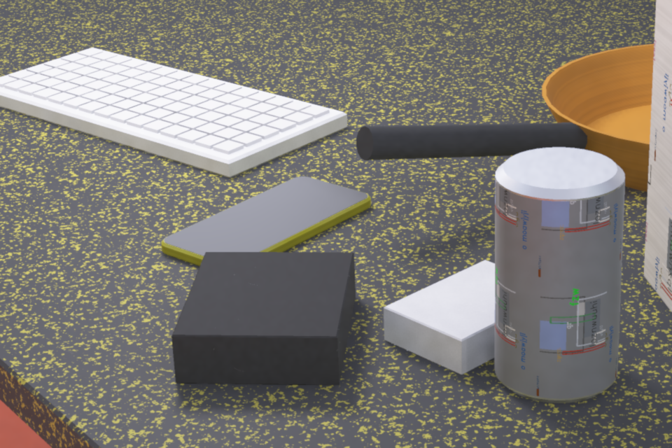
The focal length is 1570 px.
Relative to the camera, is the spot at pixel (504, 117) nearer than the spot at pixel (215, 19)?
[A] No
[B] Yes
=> [B] Yes
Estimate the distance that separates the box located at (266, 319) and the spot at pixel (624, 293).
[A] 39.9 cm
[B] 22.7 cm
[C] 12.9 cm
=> [B] 22.7 cm
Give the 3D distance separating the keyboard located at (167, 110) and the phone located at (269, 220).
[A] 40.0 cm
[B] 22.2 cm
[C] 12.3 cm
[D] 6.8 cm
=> [B] 22.2 cm
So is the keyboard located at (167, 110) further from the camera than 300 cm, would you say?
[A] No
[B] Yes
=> [A] No
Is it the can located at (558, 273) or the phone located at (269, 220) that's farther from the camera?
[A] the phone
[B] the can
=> [A] the phone
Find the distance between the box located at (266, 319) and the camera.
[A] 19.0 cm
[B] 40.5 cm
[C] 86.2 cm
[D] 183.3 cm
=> [C] 86.2 cm
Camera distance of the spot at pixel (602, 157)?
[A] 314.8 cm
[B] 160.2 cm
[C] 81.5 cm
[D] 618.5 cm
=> [C] 81.5 cm
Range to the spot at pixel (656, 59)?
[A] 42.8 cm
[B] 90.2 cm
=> [B] 90.2 cm
